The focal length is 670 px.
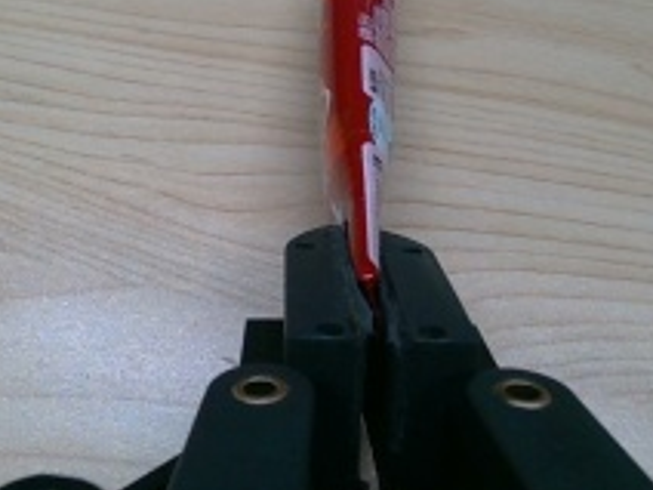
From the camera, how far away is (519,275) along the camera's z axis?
13.5cm

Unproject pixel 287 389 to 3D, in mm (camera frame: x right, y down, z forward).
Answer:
(-4, 16, 72)

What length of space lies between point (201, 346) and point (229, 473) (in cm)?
6.1

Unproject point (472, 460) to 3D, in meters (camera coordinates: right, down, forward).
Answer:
(0.015, 0.023, 0.071)

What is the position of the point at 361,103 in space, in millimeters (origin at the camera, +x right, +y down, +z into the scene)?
(6, -23, 109)

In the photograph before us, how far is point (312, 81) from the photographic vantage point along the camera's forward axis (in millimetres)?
163

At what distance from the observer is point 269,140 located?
0.492ft

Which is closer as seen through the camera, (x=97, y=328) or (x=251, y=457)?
(x=251, y=457)

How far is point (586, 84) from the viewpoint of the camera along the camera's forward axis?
0.560 feet

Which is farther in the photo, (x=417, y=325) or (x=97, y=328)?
(x=97, y=328)

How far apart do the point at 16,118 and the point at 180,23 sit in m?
0.05

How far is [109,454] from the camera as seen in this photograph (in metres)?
0.11

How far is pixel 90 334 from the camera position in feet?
0.39

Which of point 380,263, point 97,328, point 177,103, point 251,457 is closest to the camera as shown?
point 251,457

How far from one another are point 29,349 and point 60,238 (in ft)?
0.08

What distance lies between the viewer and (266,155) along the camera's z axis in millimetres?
147

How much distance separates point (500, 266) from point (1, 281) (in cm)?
9.7

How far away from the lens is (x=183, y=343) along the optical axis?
0.12 m

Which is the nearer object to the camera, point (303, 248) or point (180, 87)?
point (303, 248)

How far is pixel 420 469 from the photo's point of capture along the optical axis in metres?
0.08

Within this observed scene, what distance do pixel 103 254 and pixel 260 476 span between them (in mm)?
81

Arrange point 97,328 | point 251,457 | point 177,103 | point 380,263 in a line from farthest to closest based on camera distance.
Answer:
point 177,103 → point 97,328 → point 380,263 → point 251,457

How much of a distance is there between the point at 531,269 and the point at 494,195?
0.02 meters
